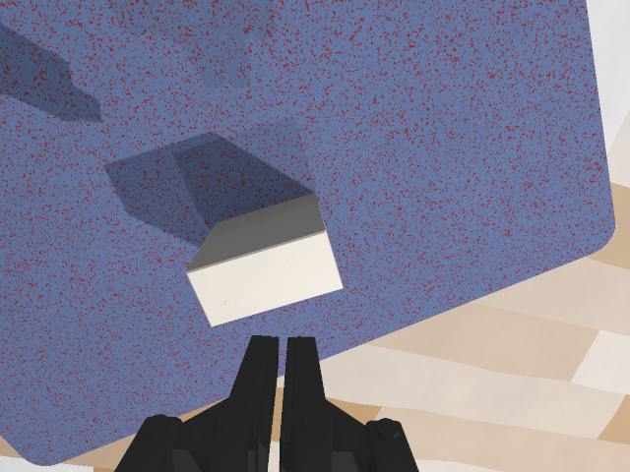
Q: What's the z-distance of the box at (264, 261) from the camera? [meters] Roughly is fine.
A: 0.16 m
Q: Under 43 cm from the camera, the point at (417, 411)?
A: Yes
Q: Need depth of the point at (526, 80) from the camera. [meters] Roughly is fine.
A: 0.21 m
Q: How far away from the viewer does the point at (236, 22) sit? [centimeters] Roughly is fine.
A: 19 cm
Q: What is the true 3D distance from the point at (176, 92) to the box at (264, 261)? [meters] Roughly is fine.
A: 0.11 m
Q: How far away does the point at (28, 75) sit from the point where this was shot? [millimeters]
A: 196 mm
